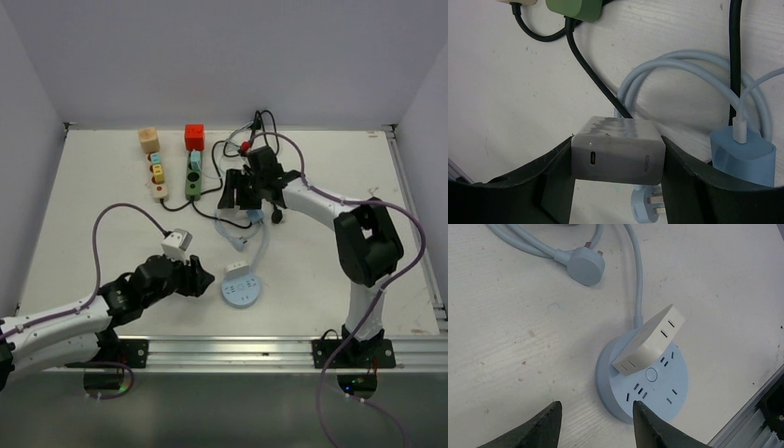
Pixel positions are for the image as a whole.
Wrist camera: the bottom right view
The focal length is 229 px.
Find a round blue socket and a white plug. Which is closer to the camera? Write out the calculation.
Round blue socket: at (653, 394), depth ≈ 22.9 cm
White plug: at (649, 341), depth ≈ 16.5 cm
Depths: 16.5 < 22.9
Answer: white plug
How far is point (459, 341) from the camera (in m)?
0.18
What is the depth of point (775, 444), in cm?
34.4
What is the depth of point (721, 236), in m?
0.39
